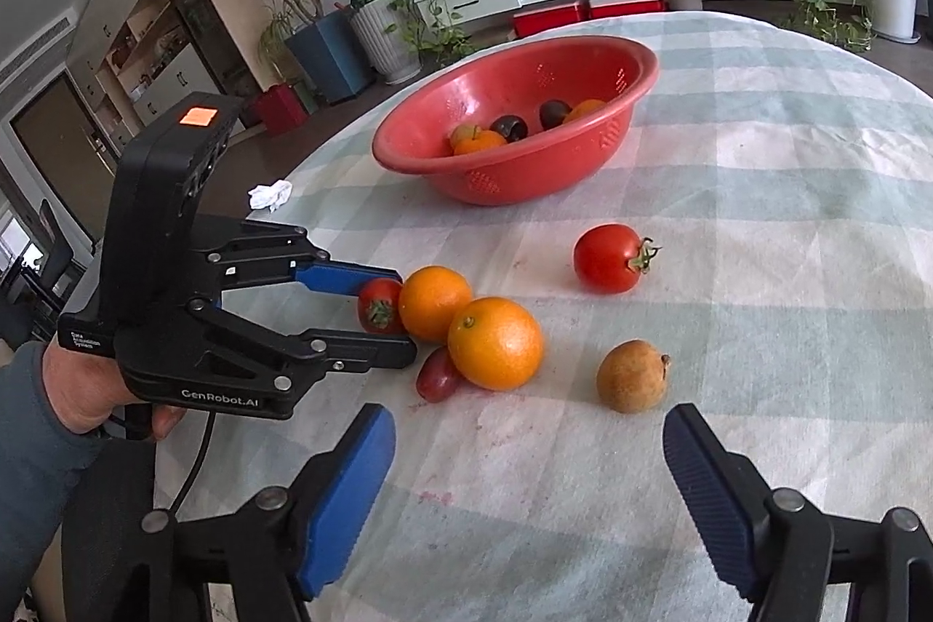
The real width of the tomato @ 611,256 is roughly 3 cm.
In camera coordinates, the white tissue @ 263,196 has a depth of 39 cm.
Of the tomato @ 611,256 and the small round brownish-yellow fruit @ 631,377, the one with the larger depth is the tomato.
